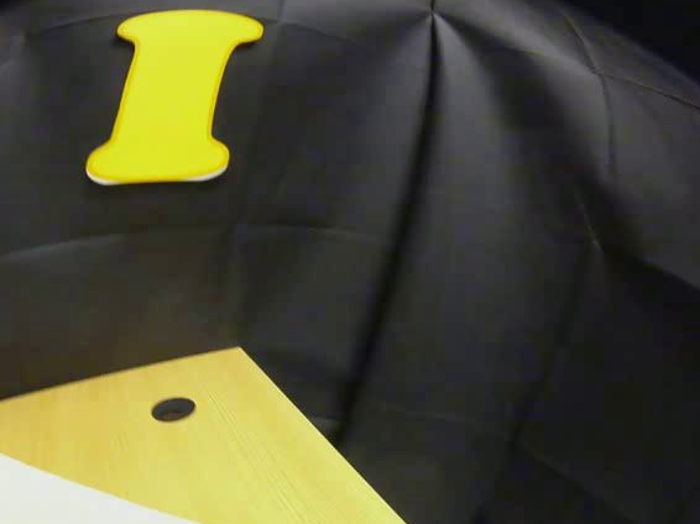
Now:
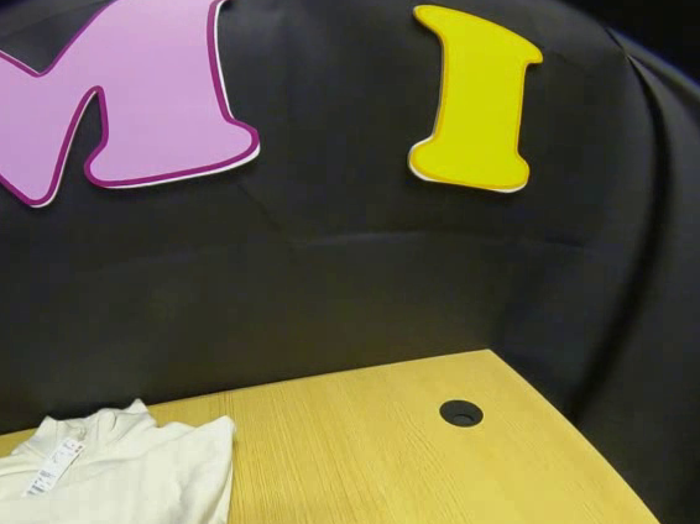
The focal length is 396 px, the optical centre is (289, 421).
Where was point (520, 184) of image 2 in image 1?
[218, 168]
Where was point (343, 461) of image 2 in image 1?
[37, 462]
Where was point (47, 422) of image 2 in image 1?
out of view
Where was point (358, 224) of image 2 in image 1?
[46, 236]
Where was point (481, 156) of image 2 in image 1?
[169, 148]
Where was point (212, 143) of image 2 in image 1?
out of view
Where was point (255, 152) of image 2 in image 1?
out of view
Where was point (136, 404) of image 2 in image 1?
out of view
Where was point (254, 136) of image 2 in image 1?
out of view
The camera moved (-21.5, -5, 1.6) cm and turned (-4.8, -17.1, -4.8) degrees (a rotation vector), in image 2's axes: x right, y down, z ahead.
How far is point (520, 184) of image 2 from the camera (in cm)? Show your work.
In image 1: (218, 168)
Lens distortion: too large to triangulate
Depth ≈ 33.4 cm
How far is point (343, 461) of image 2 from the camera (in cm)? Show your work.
In image 1: (37, 462)
Lens distortion: too large to triangulate
Depth ≈ 42.3 cm
